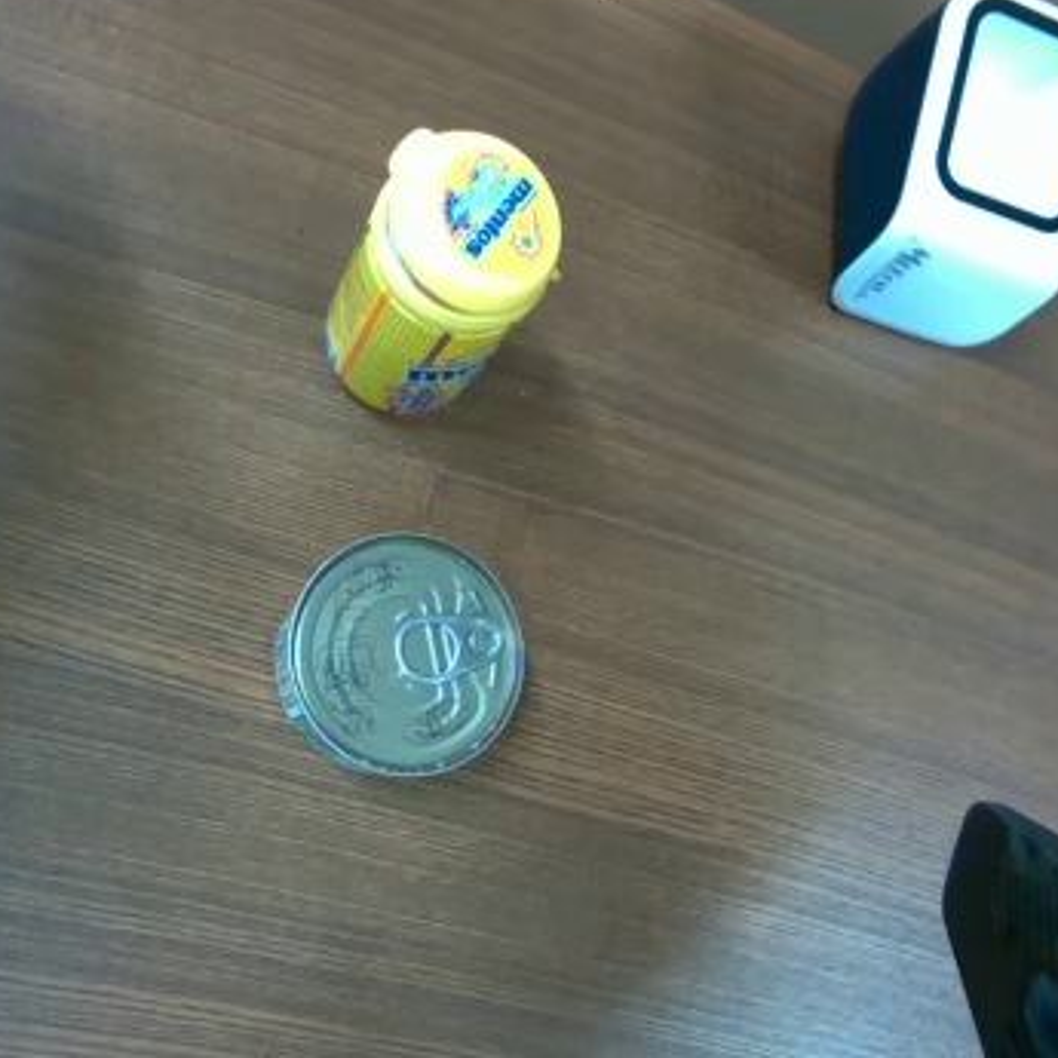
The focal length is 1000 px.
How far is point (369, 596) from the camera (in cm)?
30.9
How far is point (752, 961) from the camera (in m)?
0.347
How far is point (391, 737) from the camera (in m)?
0.301
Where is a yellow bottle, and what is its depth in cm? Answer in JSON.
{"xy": [443, 271], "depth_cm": 27.5}
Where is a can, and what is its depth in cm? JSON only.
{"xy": [397, 657], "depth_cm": 30.6}
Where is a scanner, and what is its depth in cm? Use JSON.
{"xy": [973, 164], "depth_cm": 39.6}
